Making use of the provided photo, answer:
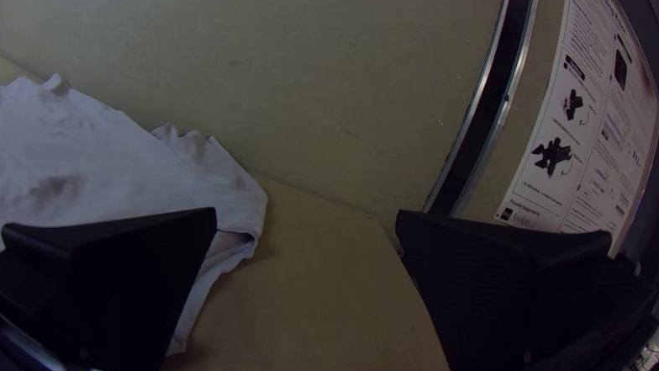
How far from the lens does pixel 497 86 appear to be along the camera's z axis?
557 millimetres

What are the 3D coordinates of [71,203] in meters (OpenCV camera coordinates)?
(-0.270, 0.032, 0.216)

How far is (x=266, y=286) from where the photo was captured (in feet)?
0.929

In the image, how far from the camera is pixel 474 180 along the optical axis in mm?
622

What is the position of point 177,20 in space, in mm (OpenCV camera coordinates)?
(-294, -313, 437)

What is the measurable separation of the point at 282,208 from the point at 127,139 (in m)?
0.296

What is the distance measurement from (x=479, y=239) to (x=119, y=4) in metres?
0.696

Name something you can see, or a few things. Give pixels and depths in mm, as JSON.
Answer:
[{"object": "shirt", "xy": [73, 171], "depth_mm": 255}]

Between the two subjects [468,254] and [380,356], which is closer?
[468,254]

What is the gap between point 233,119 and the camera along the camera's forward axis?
1.713 feet

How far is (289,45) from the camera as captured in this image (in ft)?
1.596

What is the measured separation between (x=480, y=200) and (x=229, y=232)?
0.585 meters

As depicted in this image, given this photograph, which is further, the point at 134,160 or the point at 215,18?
the point at 215,18

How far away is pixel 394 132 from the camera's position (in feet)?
1.878

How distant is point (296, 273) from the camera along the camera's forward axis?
0.325 metres

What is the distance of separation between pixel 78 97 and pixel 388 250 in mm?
693

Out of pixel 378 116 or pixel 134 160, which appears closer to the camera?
pixel 134 160

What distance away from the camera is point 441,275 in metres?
0.081
